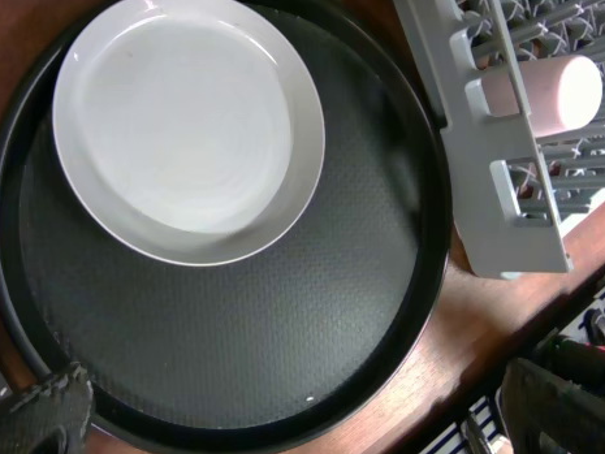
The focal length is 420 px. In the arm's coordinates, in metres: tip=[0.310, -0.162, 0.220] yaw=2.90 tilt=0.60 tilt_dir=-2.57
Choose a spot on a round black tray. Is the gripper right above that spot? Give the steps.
Round black tray: pixel (240, 351)
Spot straight below the gripper: (162, 269)
Offset right in the image ≈ 0.059 m
Offset up in the image ≈ -0.068 m
Image right, in the arm's axes = (cos(yaw), sin(yaw)) = (cos(2.90), sin(2.90)) = (-0.971, 0.239)
Image up, in the arm's axes = (-sin(yaw), cos(yaw)) = (-0.239, -0.971)
Move = offset right · image right + offset up · image up = 0.059 · (-0.971, 0.239) + (-0.068) · (-0.239, -0.971) = (-0.041, 0.080) m
Target = tip + move = (0.310, -0.162) + (-0.041, 0.080) = (0.269, -0.082) m
Distance to move = √((-0.041)² + 0.080²) = 0.090 m
Lined up (within 0.02 m)? 0.090 ≥ 0.02, so no
